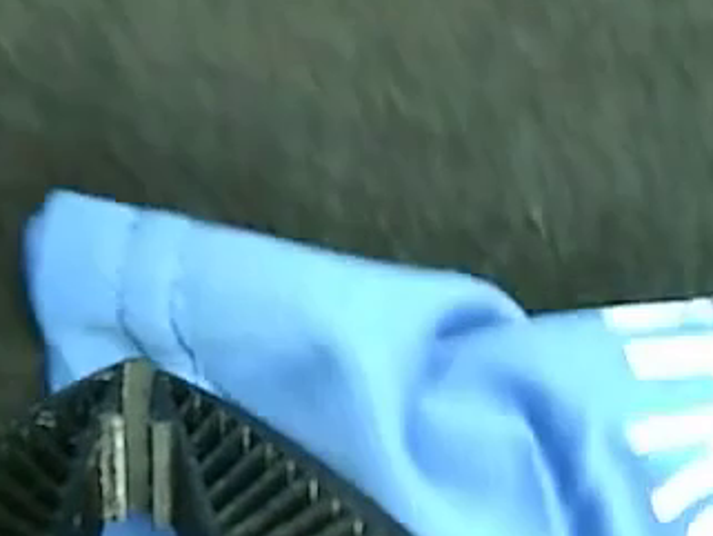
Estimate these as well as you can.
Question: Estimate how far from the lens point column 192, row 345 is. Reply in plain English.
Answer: Along the camera's viewing axis, point column 192, row 345 is 12.8 centimeters out.

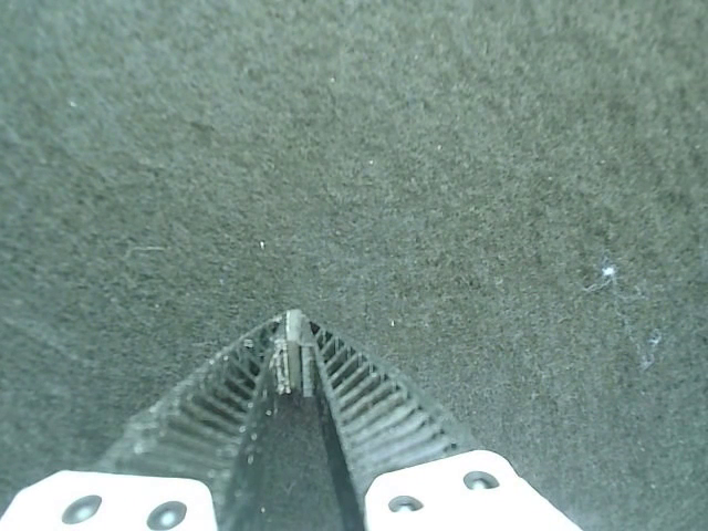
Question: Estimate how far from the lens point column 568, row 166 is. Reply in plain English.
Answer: Along the camera's viewing axis, point column 568, row 166 is 16.2 centimeters out.

